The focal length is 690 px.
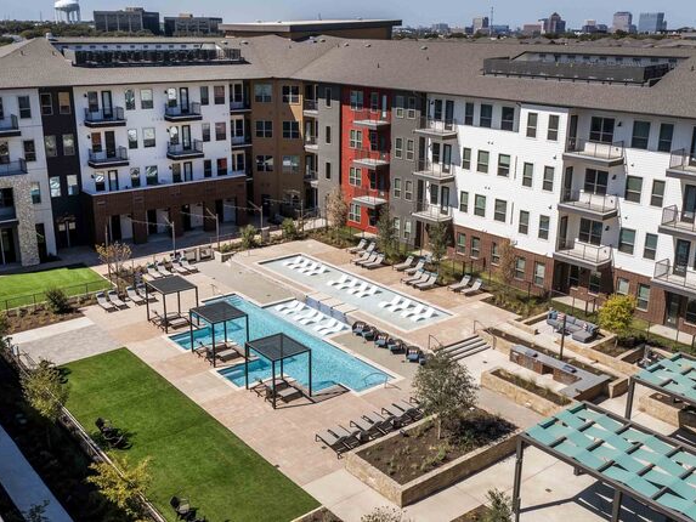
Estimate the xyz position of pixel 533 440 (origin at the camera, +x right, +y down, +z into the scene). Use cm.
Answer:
(583, 562, 2176)

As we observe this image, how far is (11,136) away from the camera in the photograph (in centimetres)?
4522

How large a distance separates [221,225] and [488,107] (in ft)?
80.1

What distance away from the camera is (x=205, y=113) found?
54518 mm

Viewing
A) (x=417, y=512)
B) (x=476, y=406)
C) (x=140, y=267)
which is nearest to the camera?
(x=417, y=512)

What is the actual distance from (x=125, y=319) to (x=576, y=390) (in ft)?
79.6

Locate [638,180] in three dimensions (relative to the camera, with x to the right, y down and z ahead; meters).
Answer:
(15.71, -4.37, 37.59)

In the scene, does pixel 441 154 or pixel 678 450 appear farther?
pixel 441 154

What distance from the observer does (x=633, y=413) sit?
98.2 feet

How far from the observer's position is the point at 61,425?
27.7 metres

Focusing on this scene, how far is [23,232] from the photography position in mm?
46539

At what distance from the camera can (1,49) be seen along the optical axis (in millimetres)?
51345

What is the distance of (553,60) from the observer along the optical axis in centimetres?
4563

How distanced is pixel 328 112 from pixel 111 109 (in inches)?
647

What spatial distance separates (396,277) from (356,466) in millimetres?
21834

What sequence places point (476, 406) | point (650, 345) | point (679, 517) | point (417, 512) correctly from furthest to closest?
point (650, 345) > point (476, 406) > point (417, 512) > point (679, 517)

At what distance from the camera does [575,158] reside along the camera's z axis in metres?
39.2

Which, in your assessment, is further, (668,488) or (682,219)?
(682,219)

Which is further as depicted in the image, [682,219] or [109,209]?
[109,209]

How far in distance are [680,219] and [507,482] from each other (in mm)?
18854

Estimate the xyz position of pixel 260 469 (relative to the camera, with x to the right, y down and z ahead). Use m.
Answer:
(-3.24, 7.72, 25.59)

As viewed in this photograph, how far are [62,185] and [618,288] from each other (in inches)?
1468

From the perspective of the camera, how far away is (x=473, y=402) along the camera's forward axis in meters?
28.0
